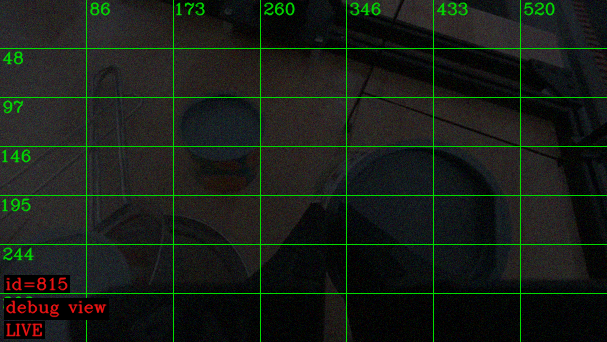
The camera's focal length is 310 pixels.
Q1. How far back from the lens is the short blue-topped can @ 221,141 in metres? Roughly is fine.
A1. 0.23 meters

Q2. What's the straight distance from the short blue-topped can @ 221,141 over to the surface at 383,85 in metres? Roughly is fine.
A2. 0.21 meters

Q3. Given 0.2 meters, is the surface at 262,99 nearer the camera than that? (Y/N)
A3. N

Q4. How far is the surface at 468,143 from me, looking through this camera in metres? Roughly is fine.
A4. 0.28 meters

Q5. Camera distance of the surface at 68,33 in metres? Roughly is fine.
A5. 0.32 meters

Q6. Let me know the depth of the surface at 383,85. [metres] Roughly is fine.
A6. 0.35 meters

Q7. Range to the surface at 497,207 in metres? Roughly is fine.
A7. 0.11 meters

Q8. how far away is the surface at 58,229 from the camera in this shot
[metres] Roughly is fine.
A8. 0.15 meters

